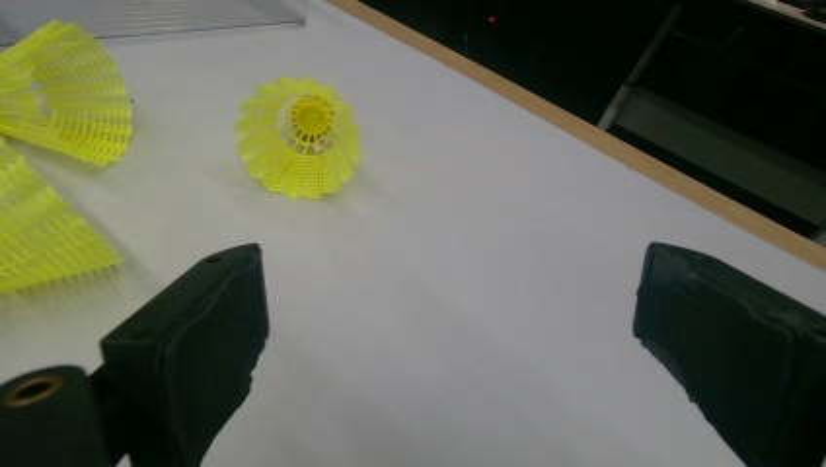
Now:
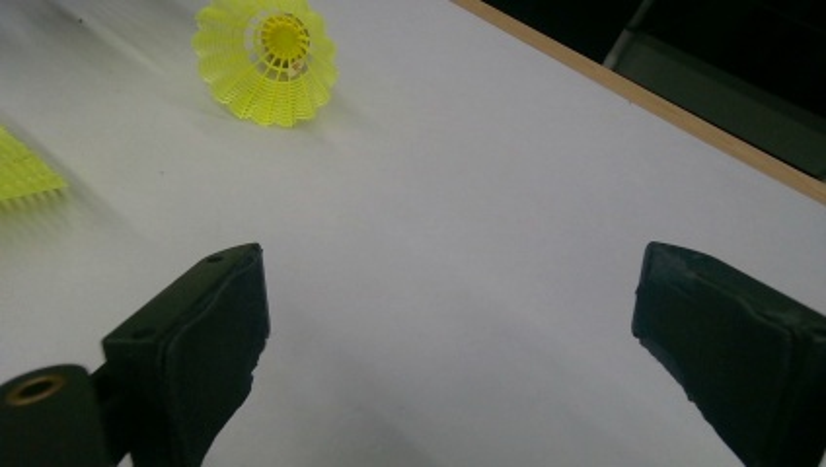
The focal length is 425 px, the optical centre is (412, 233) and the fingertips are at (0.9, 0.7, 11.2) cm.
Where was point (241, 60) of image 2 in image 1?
[273, 138]
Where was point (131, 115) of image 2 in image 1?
[177, 192]
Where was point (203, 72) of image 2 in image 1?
[241, 152]
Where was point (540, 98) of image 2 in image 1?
[543, 166]
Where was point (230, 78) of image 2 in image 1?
[264, 155]
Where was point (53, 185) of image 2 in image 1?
[110, 261]
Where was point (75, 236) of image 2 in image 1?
[125, 306]
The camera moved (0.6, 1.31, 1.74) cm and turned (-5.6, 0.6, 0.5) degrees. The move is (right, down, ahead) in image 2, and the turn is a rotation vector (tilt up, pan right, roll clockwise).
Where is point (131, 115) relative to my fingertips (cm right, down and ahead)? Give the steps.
Same point in image 1: (177, 192)
Lens distortion: small
With the camera's turn undone = (177, 192) rotated by (5.6, -0.6, -0.5) degrees = (167, 151)
Disparity in x = 167 − 131 = 36 px
Pixels from centre = 167 − 412 = -245 px
Depth = (focal length × move right − pixels from centre × move ahead) / disparity = (425 × 0.6 − (-245) × 1.74) / 36 = (255 − (-426.3)) / 36 = 681.3 / 36 = 18.9 cm
Right of the camera = (x − centre x) × depth / focal length = (131 − 412) × 18.9 / 425 = -12.5 cm
Down from the camera = (y − centre y) × depth / focal length = (115 − 233) × 18.9 / 425 = -5.2 cm
From the fingertips = (right, down, depth) − fingertips = (-12.5, -5.2, 18.9) − (0.9, 0.7, 11.2) = (-13.4, -5.9, 7.7) cm
Between the fingers? no
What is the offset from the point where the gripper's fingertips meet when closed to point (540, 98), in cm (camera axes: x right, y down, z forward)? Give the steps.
Same point in image 1: (543, 166)
Lens distortion: small
With the camera's turn undone = (543, 166) rotated by (5.6, -0.6, -0.5) degrees = (540, 122)
Disparity in y = 122 − 98 = 24 px
Pixels from centre = 122 − 233 = -111 px
Depth = (focal length × move down − pixels from centre × move ahead) / disparity = (425 × 1.31 − (-111) × 1.74) / 24 = (556.75 − (-193.14)) / 24 = 749.89 / 24 = 31.2 cm
Right of the camera = (x − centre x) × depth / focal length = (540 − 412) × 31.2 / 425 = 9.4 cm
Down from the camera = (y − centre y) × depth / focal length = (98 − 233) × 31.2 / 425 = -9.9 cm
From the fingertips = (right, down, depth) − fingertips = (9.4, -9.9, 31.2) − (0.9, 0.7, 11.2) = (8.5, -10.6, 20.0) cm
Between the fingers? no
